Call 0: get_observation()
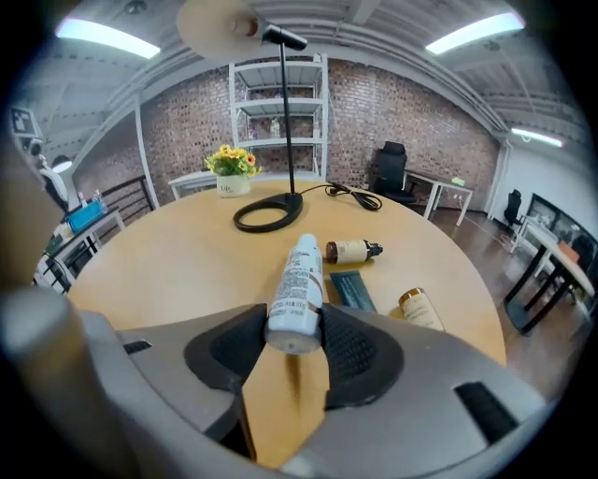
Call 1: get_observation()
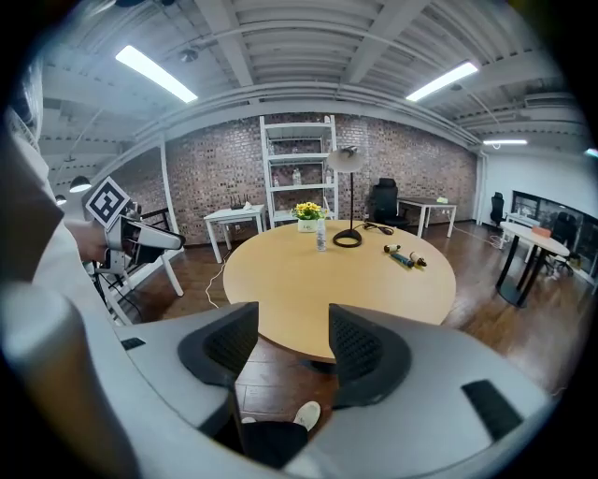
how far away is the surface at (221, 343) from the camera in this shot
approx. 53 millimeters
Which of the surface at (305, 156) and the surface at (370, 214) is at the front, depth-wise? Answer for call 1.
the surface at (305, 156)
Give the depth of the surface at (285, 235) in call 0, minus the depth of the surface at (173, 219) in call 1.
-2143 millimeters
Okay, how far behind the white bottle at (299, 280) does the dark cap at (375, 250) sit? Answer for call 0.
approx. 74 millimeters
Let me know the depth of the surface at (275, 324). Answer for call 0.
approx. 81 millimeters
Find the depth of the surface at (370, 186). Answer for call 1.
approx. 2562 millimeters
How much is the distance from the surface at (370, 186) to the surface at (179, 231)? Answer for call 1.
approx. 4176 millimeters
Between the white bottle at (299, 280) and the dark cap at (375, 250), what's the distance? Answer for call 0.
approx. 131 millimeters
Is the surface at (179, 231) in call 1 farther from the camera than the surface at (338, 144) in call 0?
yes
